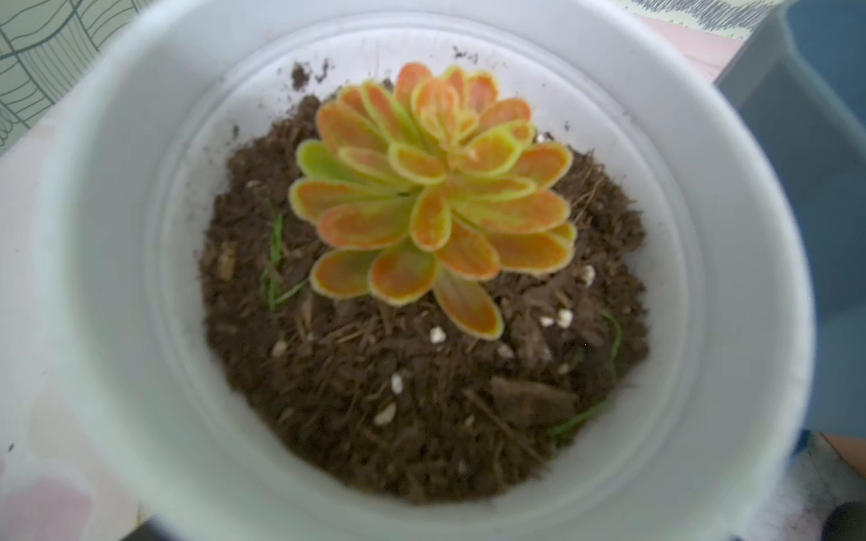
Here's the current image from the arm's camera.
How much lateral travel brings the tool tip in line with the white pot located at (750, 281), in centimeters? A rough figure will do. Format: JSON Count right as positive.

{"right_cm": 6}

Relative to the claw's center line in the wrist camera, how far up or down is the white pot located at (750, 281), in centimeters? A rough figure will do. Format: JSON Use signs: + is up.

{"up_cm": 6}

